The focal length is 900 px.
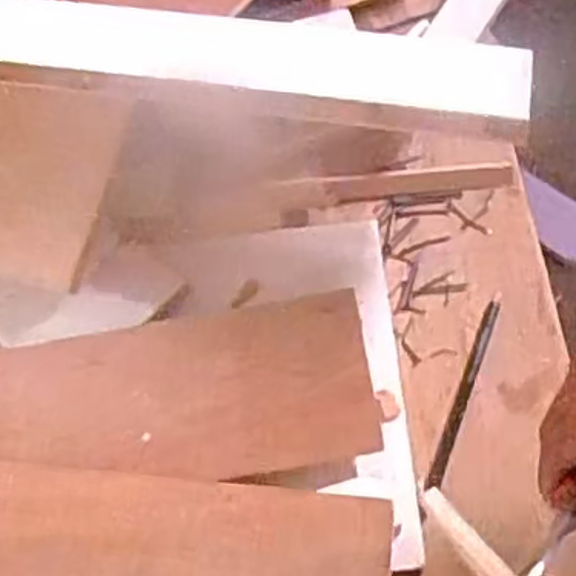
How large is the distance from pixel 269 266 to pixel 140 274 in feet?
0.303

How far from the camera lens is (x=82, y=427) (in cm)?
57.6

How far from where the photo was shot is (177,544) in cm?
54.7

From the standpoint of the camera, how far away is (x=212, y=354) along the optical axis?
592 mm

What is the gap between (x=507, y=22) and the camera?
0.711m

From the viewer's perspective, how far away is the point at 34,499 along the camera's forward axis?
0.560 m

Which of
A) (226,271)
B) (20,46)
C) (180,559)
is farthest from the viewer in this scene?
(226,271)

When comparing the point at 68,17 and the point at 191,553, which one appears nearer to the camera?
the point at 191,553

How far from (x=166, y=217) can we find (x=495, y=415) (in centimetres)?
27.1

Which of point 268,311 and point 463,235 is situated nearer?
point 268,311

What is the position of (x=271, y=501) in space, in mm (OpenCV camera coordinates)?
(-9, 126, 558)

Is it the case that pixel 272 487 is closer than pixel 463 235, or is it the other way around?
pixel 272 487

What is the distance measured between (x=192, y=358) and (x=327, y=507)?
0.126 metres

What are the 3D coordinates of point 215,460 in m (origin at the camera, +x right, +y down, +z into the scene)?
(-0.042, 0.103, 0.567)

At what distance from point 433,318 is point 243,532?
203 millimetres

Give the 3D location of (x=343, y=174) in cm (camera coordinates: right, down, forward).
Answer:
(4.4, -8.9, 69.9)

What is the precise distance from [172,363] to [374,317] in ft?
0.493

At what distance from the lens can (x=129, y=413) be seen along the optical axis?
1.898ft

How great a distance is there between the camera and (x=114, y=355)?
0.597 m

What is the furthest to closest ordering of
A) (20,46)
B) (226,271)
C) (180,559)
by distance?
(226,271) → (20,46) → (180,559)

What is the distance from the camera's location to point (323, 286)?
0.668m

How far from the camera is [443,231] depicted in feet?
2.228

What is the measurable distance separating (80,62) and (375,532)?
1.132ft
